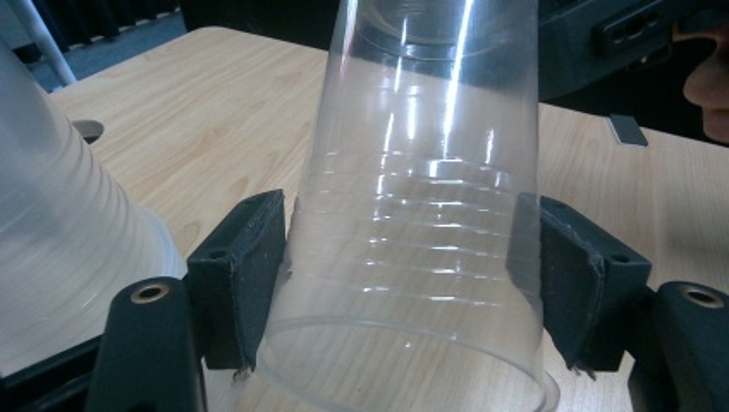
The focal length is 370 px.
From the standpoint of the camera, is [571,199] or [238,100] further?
[238,100]

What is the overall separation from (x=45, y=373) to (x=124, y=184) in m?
0.247

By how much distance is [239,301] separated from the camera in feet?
0.234

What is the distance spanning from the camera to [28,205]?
0.236ft

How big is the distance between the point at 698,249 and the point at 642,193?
0.175ft

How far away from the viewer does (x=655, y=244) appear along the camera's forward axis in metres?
0.237

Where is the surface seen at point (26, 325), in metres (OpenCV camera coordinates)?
(-0.070, 0.025, 0.077)

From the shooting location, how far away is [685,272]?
22.2cm

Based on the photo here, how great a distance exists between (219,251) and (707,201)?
0.337 meters

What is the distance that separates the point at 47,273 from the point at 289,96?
309mm

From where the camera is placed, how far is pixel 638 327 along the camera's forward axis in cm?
5.9

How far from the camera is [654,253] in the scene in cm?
23.2

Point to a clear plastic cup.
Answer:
(422,213)

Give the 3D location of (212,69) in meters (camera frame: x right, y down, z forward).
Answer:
(-0.165, -0.149, 0.402)

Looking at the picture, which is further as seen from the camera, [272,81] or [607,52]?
[272,81]

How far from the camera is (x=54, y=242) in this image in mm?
77

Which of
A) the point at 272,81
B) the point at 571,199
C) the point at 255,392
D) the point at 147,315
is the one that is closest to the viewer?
the point at 147,315

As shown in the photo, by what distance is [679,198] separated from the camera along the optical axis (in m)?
0.269
